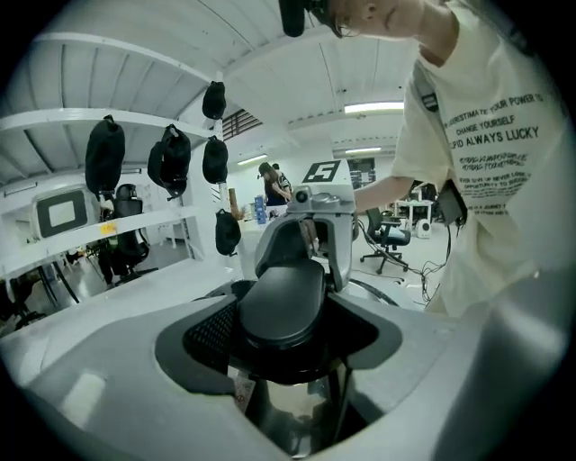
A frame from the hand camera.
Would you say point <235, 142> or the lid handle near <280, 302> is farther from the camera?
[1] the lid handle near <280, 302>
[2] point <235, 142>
[2]

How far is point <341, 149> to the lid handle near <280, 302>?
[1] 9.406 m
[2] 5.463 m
[2]

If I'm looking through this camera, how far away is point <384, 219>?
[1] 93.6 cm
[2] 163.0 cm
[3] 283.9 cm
[2]

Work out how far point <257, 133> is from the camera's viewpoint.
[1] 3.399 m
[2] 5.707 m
[1]

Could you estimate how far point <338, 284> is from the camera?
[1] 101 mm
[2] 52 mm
[1]

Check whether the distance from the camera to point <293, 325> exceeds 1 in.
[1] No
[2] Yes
[2]

